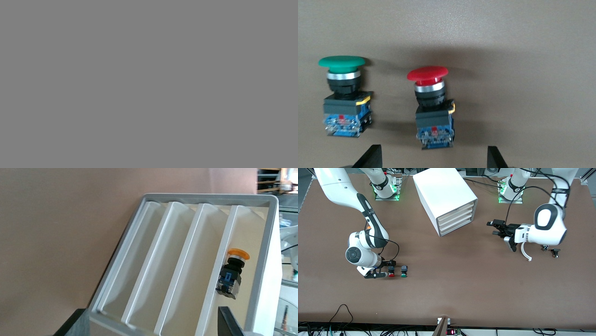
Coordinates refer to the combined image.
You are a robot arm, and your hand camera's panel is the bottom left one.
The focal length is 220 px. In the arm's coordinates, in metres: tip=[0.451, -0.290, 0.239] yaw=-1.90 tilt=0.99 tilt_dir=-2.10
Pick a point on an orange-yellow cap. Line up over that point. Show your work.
Orange-yellow cap: pixel (239, 254)
Where the gripper would land: (12, 252)
Error right in the picture ≈ 0.244 m
Error up in the picture ≈ -0.034 m
Picture right, in the arm's axes = (cos(yaw), sin(yaw)) = (cos(-1.90), sin(-1.90)) = (-0.323, -0.946)
Picture up, in the arm's axes = (-sin(yaw), cos(yaw)) = (0.946, -0.323)
Move = error right · picture right + error up · picture up = 0.244 · (-0.323, -0.946) + (-0.034) · (0.946, -0.323) = (-0.111, -0.220) m
New position = tip + move = (0.451, -0.290) + (-0.111, -0.220) = (0.340, -0.510) m
Length of the move = √((-0.111)² + (-0.220)²) = 0.246 m
Lined up already (within 0.02 m)? 0.246 ≥ 0.02, so no
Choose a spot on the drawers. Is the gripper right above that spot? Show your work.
Drawers: pixel (152, 335)
Where the gripper would land: (12, 252)
Error right in the picture ≈ 0.113 m
Error up in the picture ≈ -0.146 m
Picture right, in the arm's axes = (cos(yaw), sin(yaw)) = (cos(-1.90), sin(-1.90)) = (-0.323, -0.946)
Picture up, in the arm's axes = (-sin(yaw), cos(yaw)) = (0.946, -0.323)
Move = error right · picture right + error up · picture up = 0.113 · (-0.323, -0.946) + (-0.146) · (0.946, -0.323) = (-0.175, -0.060) m
New position = tip + move = (0.451, -0.290) + (-0.175, -0.060) = (0.276, -0.350) m
Length of the move = √((-0.175)² + (-0.060)²) = 0.185 m
Lined up (within 0.02 m)? 0.185 ≥ 0.02, so no
